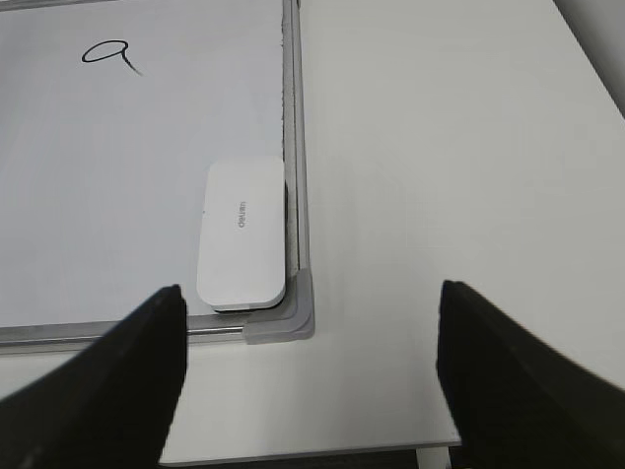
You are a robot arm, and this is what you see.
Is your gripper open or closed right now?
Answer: Your gripper is open, with a wide gap between its two dark fingers.
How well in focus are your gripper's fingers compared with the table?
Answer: The fingers are blurry; the table is sharper.
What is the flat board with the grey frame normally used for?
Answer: It looks like a whiteboard, which is normally used for writing or drawing on with erasable markers.
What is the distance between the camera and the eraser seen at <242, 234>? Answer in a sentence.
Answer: The eraser seen at <242, 234> sits 0.351 m from the camera.
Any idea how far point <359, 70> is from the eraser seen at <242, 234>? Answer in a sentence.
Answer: Going straight from point <359, 70> to the eraser seen at <242, 234> covers 0.235 m.
